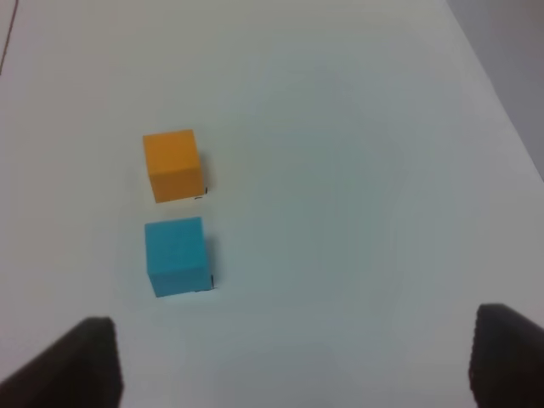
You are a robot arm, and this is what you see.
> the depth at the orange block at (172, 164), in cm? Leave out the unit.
40.2
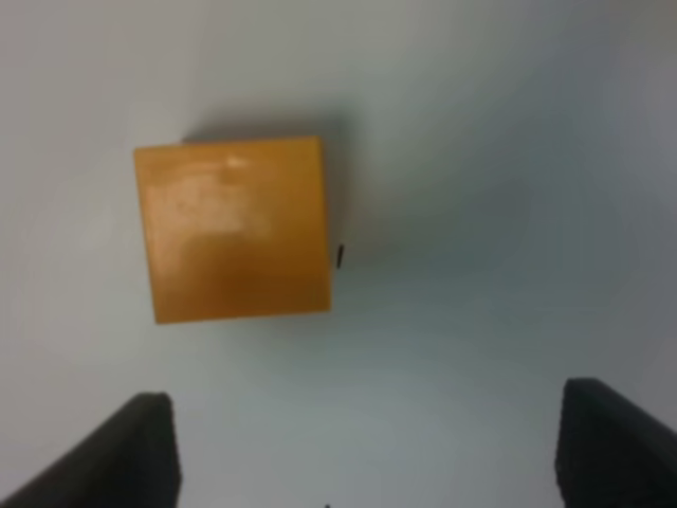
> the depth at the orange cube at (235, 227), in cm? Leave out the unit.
14.5
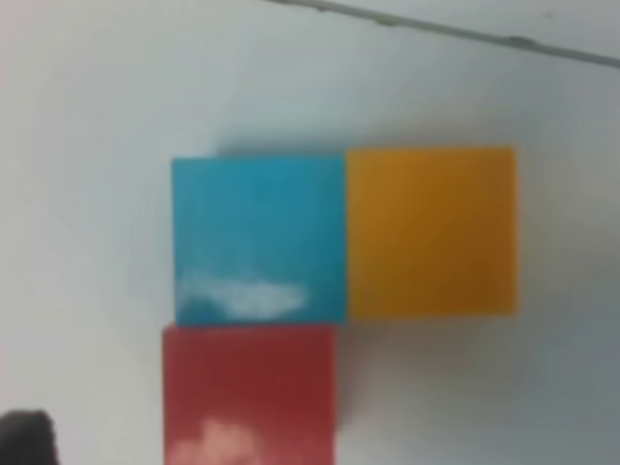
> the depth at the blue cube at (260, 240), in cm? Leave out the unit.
18.4
